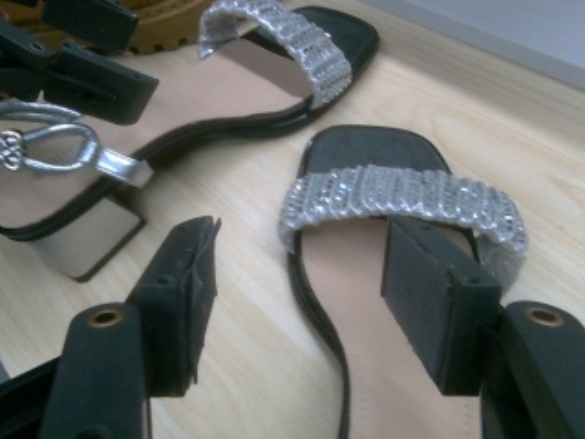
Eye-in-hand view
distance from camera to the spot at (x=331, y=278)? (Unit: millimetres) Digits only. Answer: 184
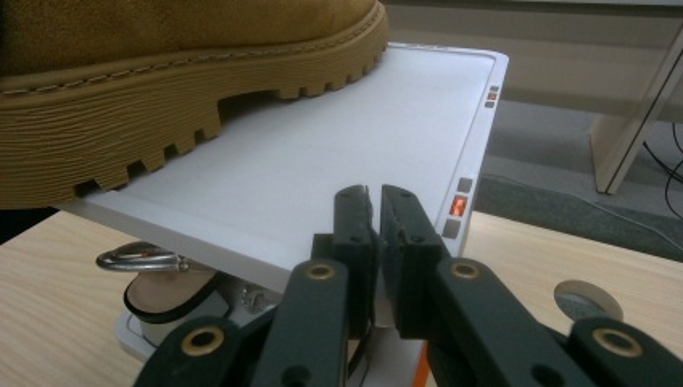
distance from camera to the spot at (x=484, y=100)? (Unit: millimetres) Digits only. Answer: 191
